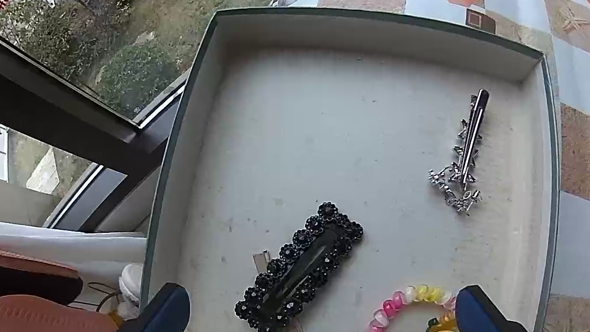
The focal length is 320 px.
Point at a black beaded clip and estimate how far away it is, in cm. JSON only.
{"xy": [292, 279], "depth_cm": 16.5}
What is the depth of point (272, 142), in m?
0.191
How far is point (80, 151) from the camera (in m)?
0.476
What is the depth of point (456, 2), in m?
0.200
